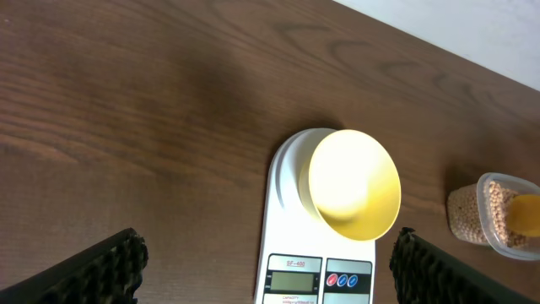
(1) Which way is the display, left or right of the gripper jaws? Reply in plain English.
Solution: With the gripper as reference, the display sits to the right.
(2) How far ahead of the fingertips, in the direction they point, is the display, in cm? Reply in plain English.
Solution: For the fingertips to be even with the display, the arm must advance 13 cm.
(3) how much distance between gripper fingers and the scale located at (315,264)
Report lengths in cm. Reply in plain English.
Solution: The straight-line distance between the gripper tips and the scale is 24 cm.
